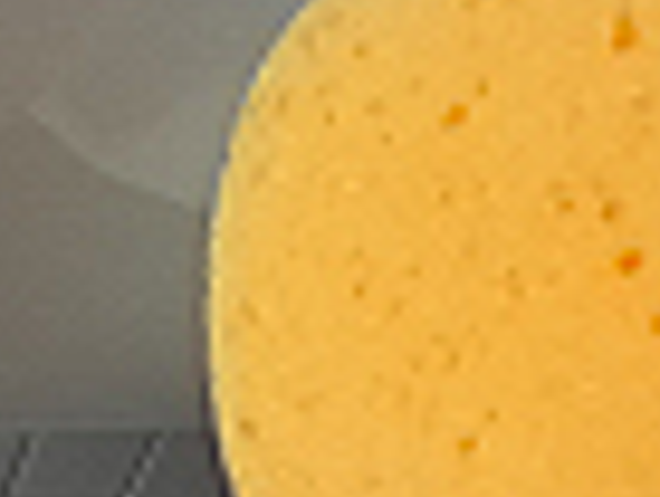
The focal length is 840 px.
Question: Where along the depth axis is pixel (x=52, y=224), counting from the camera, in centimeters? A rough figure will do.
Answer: 29 centimeters

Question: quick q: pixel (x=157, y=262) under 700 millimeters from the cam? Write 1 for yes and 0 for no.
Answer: 1

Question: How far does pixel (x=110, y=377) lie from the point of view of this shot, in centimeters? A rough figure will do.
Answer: 33 centimeters

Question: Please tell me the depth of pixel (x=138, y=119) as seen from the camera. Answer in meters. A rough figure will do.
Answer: 0.28 meters

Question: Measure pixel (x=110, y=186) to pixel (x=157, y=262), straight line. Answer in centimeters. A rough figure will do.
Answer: 3 centimeters

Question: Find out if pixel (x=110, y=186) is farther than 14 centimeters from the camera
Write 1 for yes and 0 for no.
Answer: 1

